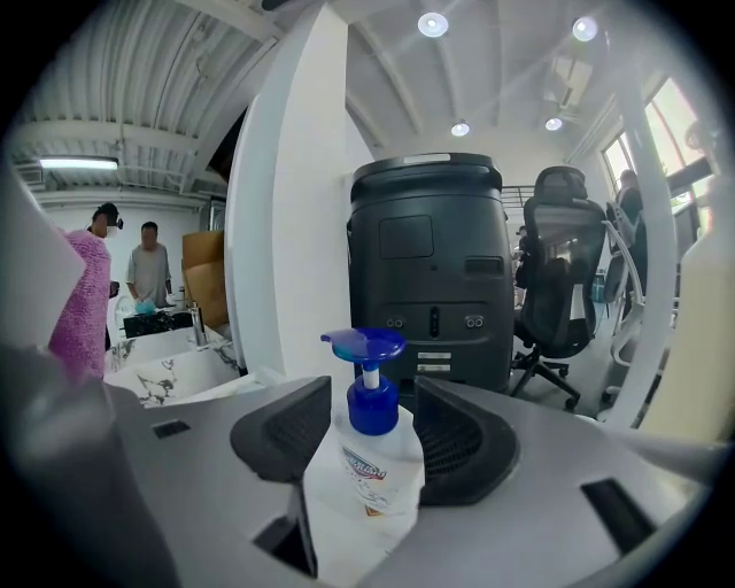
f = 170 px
Along the viewing direction, how far away is the black machine (cm)?
Answer:
46.5 centimeters
From the viewpoint of this shot, is the spot at pixel (448,270) under 20 centimeters away?
Answer:
nope
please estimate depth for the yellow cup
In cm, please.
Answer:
I don't see a yellow cup.
